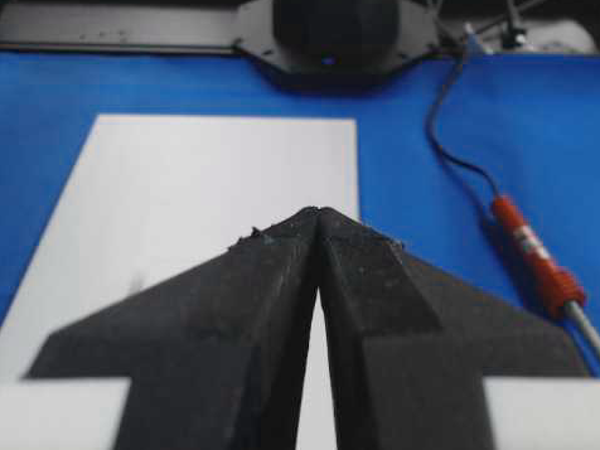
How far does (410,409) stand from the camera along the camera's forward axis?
6.9 cm

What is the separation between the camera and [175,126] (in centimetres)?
65.1

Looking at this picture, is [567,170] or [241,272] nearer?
[241,272]

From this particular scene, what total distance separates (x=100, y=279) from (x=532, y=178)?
321mm

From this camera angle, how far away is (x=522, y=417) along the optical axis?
2.65 inches

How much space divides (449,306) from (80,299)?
16.40 inches

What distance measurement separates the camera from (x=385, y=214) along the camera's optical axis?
55.7cm

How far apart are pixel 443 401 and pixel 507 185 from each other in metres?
0.538

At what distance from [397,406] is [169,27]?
0.790 meters

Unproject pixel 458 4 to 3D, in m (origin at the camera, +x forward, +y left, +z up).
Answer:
(0.845, -0.168, 0.235)

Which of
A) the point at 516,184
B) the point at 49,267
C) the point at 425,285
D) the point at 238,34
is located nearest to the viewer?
the point at 425,285

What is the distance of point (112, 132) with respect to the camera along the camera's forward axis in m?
0.642

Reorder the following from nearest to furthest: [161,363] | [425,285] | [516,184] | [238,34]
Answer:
1. [161,363]
2. [425,285]
3. [516,184]
4. [238,34]

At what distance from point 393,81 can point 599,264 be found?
11.19 inches

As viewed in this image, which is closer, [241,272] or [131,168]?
[241,272]

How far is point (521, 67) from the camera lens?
2.438 feet

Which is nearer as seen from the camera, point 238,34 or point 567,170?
point 567,170

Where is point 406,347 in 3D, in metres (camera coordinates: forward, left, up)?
(0.075, -0.010, -0.011)

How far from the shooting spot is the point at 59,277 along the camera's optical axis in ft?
1.624

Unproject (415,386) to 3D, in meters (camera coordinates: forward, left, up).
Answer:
(0.071, -0.010, -0.014)

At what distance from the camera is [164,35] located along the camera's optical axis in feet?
2.614

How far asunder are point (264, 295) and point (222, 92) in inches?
24.57

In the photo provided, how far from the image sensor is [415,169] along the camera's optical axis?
60.5 centimetres
